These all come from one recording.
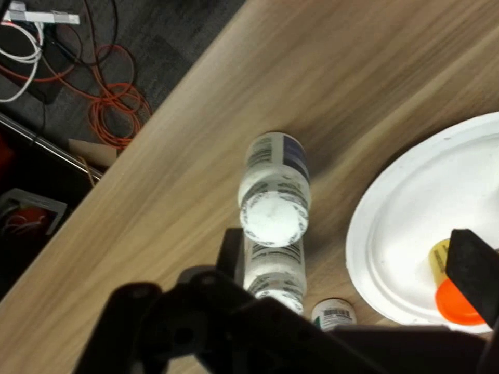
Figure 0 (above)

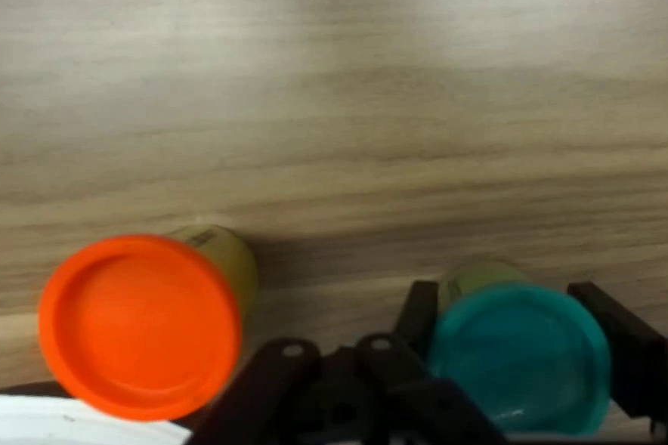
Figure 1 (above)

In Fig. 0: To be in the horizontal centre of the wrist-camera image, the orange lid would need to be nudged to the left.
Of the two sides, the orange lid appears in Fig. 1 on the left.
